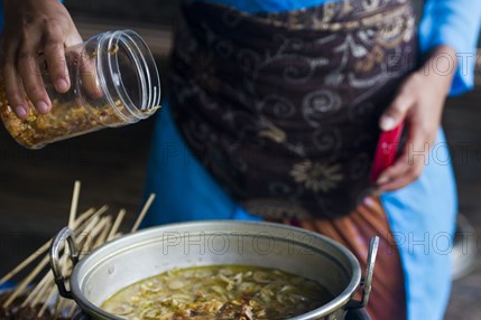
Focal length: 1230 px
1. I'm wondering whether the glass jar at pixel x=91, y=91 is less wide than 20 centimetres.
yes
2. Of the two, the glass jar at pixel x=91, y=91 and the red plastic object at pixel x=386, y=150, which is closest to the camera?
The glass jar is closer.
